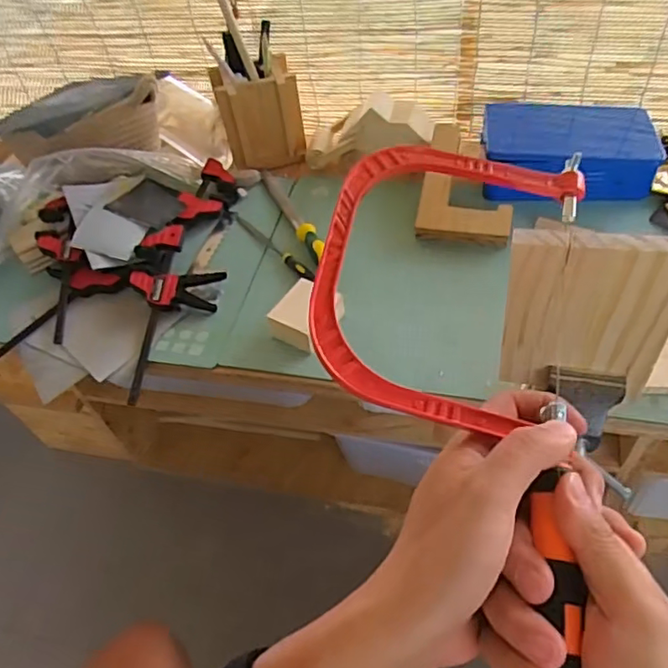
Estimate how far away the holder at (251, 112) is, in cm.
74.6
